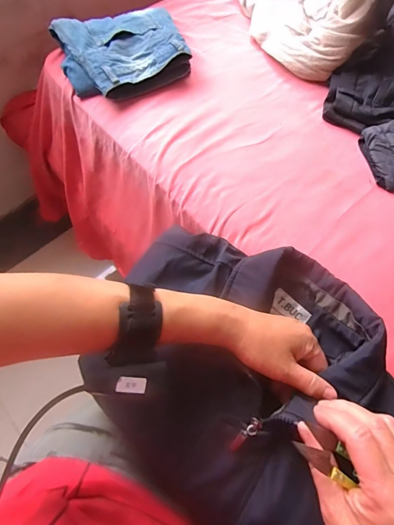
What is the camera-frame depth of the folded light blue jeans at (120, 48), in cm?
72.6
